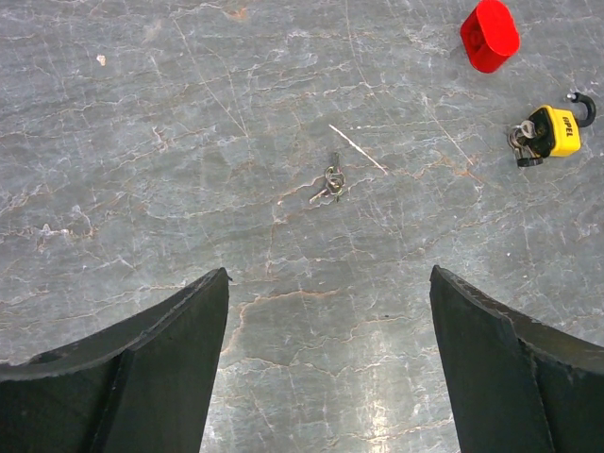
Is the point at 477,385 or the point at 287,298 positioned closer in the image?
the point at 477,385

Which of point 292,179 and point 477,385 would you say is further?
point 292,179

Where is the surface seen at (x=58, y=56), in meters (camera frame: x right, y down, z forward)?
(-0.200, -0.141, 0.354)

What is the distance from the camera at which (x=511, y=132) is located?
394 mm

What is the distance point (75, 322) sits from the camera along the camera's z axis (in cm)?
31.5

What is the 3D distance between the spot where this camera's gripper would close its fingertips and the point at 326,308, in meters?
0.197

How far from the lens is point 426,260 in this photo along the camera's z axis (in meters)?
0.359

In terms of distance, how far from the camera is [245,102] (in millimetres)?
367

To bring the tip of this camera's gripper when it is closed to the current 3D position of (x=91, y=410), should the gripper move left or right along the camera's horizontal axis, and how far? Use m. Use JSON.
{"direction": "left", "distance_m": 0.044}

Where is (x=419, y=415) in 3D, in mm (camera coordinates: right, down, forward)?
(98, 158, 331)

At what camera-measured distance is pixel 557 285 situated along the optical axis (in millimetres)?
370

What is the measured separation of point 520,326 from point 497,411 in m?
0.019

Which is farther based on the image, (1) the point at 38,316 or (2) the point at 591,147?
(2) the point at 591,147

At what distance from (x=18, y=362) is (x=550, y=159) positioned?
19.41 inches

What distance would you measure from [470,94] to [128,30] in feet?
1.061

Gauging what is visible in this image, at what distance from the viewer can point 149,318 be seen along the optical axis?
0.331 ft

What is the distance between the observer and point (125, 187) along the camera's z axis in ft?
1.113

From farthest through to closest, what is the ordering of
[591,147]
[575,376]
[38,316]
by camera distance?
1. [591,147]
2. [38,316]
3. [575,376]

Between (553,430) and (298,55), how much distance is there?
376mm

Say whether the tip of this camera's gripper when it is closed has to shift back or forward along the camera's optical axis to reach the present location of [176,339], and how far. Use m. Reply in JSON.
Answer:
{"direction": "back", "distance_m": 0.048}

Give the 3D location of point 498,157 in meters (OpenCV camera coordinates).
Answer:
(0.195, -0.069, 0.389)

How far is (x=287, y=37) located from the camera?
0.385 metres

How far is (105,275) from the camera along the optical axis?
1.063 ft

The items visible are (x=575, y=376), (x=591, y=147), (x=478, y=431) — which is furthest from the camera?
(x=591, y=147)

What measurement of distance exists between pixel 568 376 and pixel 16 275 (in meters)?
0.359

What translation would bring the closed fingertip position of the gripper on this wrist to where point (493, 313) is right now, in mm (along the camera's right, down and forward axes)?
(36, 2, -54)

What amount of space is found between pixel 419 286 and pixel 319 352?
0.342ft
